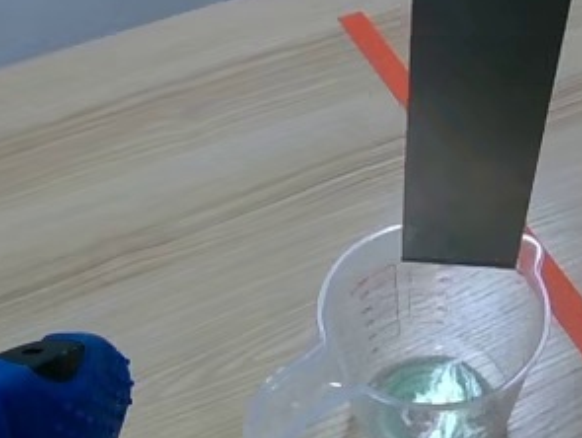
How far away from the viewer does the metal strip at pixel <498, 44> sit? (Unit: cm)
19.7
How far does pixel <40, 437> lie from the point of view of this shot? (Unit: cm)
9.2
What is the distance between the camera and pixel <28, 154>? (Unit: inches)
21.1
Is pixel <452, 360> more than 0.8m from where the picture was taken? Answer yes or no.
No
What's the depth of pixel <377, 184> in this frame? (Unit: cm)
47.8
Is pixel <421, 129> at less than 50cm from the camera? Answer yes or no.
Yes
